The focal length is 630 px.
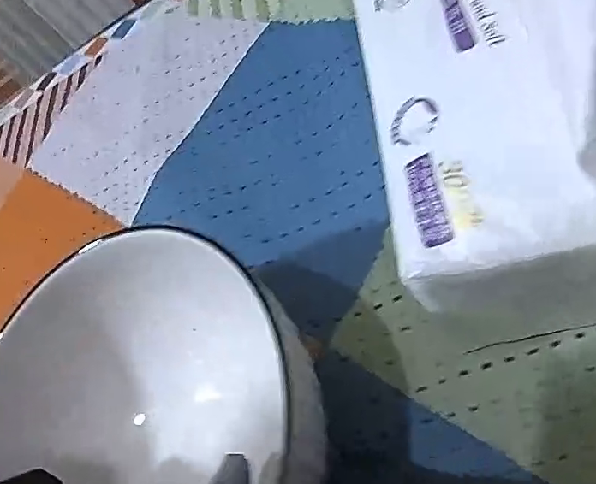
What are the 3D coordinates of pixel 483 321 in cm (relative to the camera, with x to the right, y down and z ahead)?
(4.4, 1.8, 14.8)

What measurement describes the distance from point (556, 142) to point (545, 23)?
0.092ft

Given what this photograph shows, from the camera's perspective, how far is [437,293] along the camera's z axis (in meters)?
0.138

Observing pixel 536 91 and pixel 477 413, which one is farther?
pixel 477 413

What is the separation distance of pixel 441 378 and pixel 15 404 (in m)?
0.115

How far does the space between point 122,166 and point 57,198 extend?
0.143 ft

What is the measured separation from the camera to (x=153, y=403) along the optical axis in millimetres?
164

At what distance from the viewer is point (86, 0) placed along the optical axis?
3.449 feet

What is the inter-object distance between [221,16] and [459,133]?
0.695 feet

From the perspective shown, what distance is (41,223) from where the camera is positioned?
298 mm

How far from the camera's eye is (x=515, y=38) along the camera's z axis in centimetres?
13.6

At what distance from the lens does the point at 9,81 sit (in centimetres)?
114.7

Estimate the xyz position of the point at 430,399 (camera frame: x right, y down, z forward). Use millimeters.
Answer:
(35, 41, 162)

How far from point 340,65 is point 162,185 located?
8.7 cm

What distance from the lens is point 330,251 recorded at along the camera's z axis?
0.664 ft

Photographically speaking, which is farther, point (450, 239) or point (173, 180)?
point (173, 180)

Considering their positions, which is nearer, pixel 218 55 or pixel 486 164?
pixel 486 164

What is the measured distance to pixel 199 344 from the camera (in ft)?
0.524

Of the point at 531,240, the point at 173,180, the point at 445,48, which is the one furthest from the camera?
the point at 173,180

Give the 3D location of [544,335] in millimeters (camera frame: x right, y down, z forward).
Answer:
(63, 23, 155)

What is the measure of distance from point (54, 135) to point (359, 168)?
0.201 m

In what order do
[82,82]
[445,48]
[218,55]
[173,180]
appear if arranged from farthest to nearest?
[82,82]
[218,55]
[173,180]
[445,48]

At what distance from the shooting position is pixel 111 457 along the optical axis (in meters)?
0.161
